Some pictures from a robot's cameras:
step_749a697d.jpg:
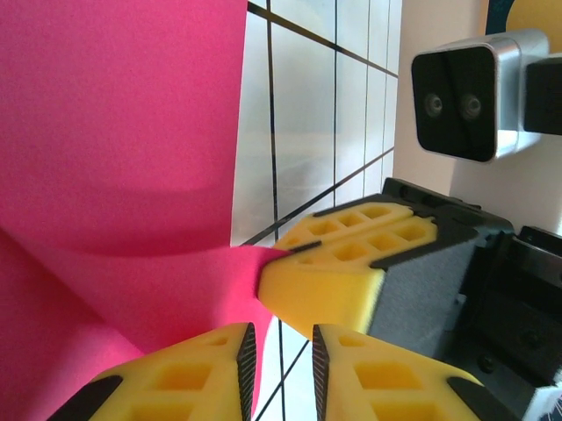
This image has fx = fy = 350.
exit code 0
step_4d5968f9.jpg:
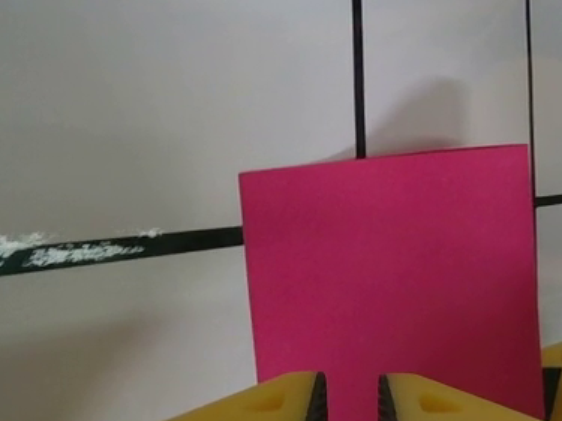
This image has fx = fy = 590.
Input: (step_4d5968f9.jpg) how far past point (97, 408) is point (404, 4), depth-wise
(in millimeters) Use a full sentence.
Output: The depth of point (404, 4) exceeds that of point (97, 408) by 54 millimeters.
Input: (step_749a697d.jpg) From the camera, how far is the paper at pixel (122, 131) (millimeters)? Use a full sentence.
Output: Looking through the camera, the paper at pixel (122, 131) is about 93 millimeters away.
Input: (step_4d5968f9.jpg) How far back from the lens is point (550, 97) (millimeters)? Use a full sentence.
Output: The camera sees point (550, 97) at a depth of 223 millimeters.
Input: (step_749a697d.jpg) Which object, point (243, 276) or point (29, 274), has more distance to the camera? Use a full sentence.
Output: Comparing point (29, 274) and point (243, 276), the more distant object is point (243, 276).
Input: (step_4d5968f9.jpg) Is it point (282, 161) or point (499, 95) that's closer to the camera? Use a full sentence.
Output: Checking point (282, 161) against point (499, 95), the one with less depth is point (282, 161).
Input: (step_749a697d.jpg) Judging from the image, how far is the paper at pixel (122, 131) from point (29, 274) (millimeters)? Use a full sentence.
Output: The real-world distance between the paper at pixel (122, 131) and point (29, 274) is approximately 41 millimeters.
